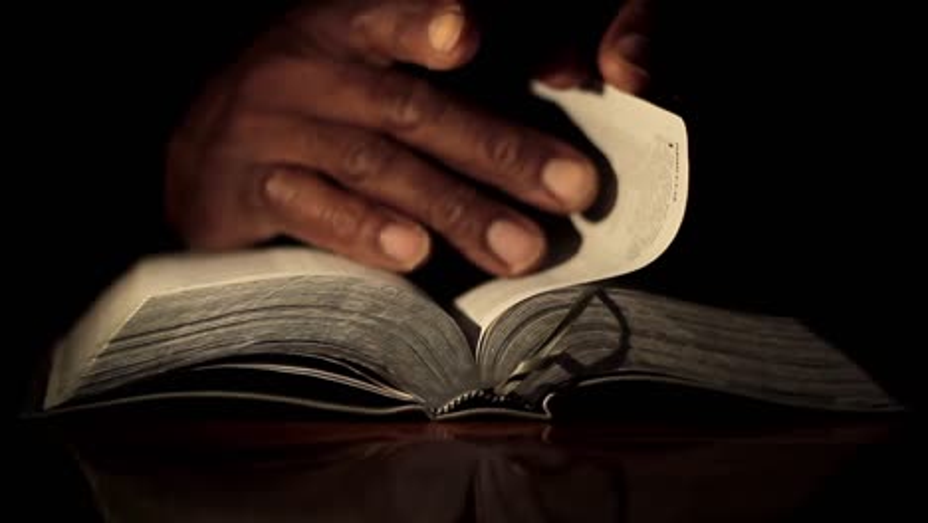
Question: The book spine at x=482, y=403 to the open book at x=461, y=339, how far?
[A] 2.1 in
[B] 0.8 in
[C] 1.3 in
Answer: B

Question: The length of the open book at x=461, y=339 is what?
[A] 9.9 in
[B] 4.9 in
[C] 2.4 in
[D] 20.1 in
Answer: A

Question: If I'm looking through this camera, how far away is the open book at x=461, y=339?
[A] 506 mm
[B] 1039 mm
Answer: A

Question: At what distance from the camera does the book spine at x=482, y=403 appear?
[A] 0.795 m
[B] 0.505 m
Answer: B

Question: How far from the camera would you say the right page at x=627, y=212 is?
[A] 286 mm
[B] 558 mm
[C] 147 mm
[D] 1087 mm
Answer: B

